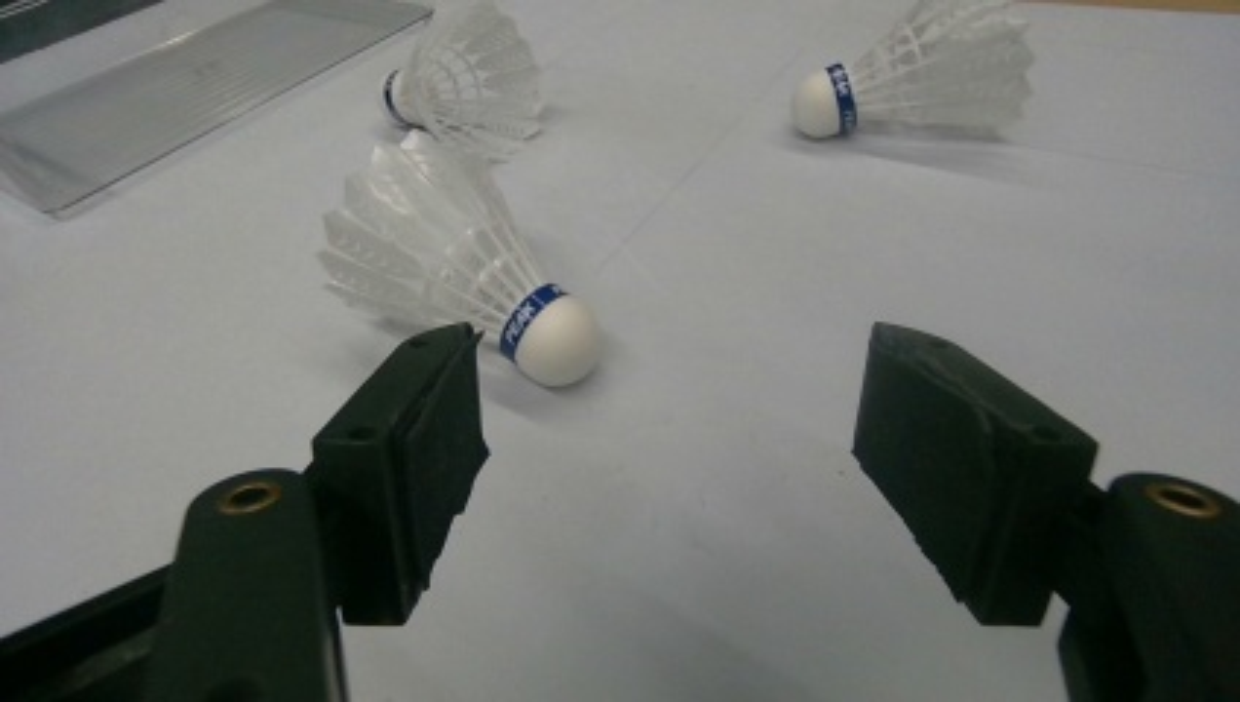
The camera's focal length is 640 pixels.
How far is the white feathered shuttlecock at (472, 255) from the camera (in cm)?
17.8
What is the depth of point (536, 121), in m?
0.301
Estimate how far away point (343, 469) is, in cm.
6.7
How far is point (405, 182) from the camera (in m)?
0.174
